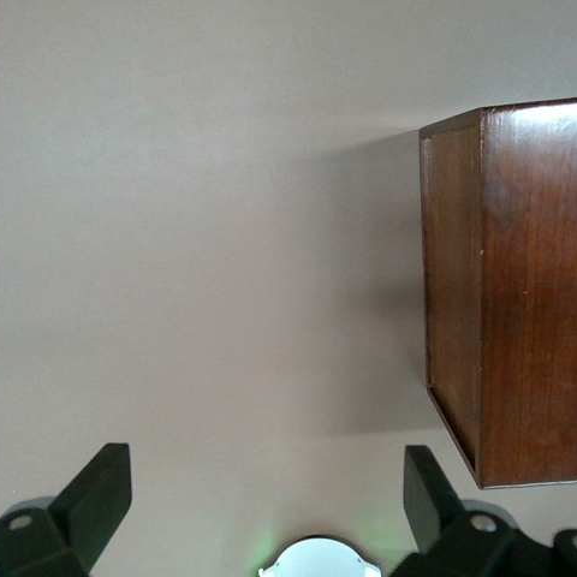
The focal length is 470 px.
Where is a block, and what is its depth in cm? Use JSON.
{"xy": [549, 197], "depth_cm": 37.3}
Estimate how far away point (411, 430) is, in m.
0.666
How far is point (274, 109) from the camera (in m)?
0.563
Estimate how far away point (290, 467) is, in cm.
68.8
